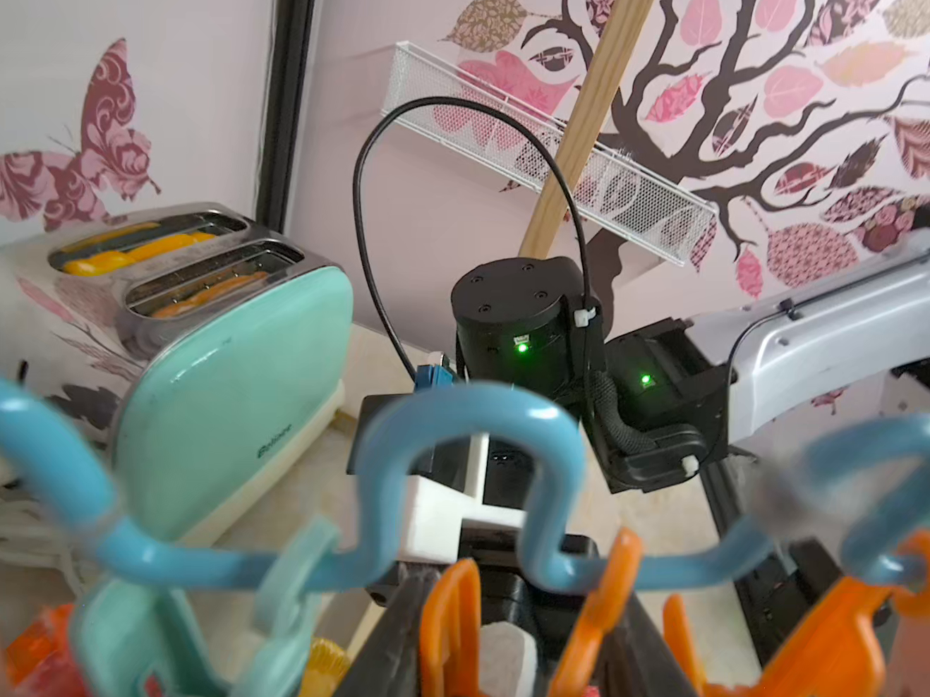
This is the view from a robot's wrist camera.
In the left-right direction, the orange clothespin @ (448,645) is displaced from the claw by 11 millimeters to the left.
